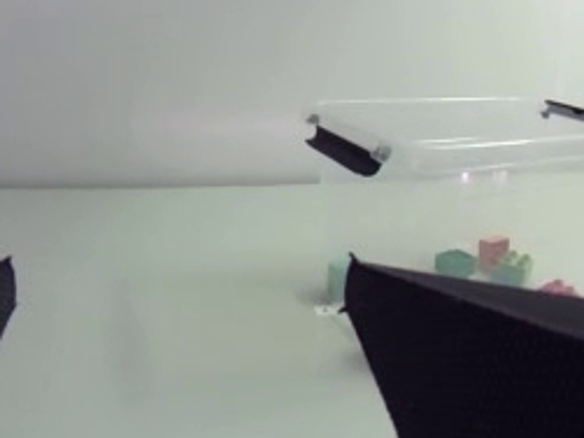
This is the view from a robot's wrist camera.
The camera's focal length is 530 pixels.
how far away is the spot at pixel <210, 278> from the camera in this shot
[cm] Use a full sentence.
The distance between the lens and the spot at pixel <210, 278> is 52.2 centimetres.

